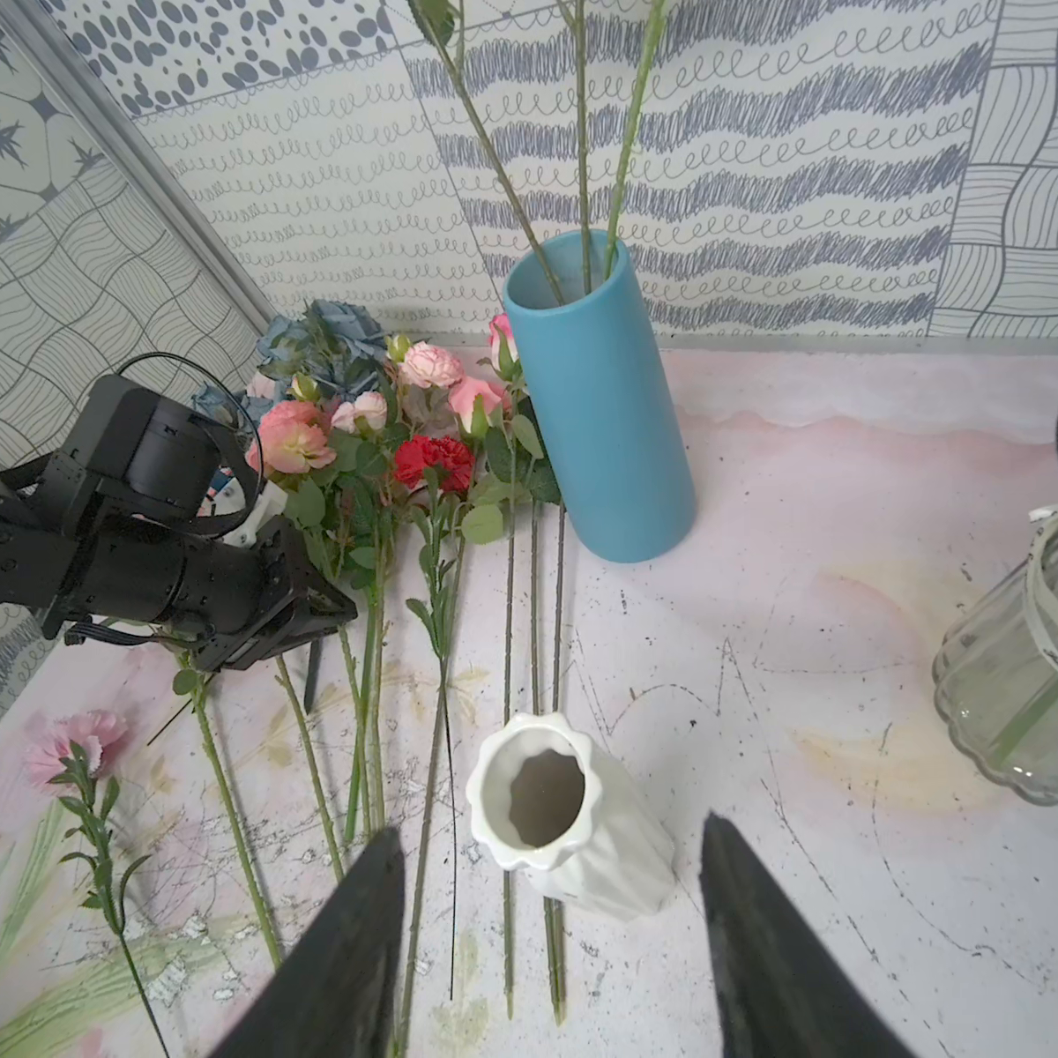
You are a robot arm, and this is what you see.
Suppose a cable pulls the white vase at column 591, row 831 and the red carnation toward the lens at the same speed. Does the red carnation arrive first?
Answer:
no
Does reaching the blue vase at column 584, row 343 with the camera take a longer move than reaching the pink flower at column 91, row 729?
Answer:
no
Sorting the white vase at column 591, row 831 and the red carnation by pixel row counted from the top, smallest first, which ends up first in the list: the white vase at column 591, row 831 or the red carnation?
Answer:
the red carnation
If a level laser beam moves downward across the image from its top, which of the pink flower at column 91, row 729 or the salmon-pink rose at column 473, row 391 does it cross first?
Answer:
the salmon-pink rose
For a time-of-flight sensor at the lens, would the white vase at column 591, row 831 or the red carnation return its echo later? Answer the white vase at column 591, row 831 or the red carnation.
Answer:
the red carnation
With x set to the white vase at column 591, row 831's center column, would img[:, :x] contain the pink flower at column 91, row 729's center?
Answer:
yes
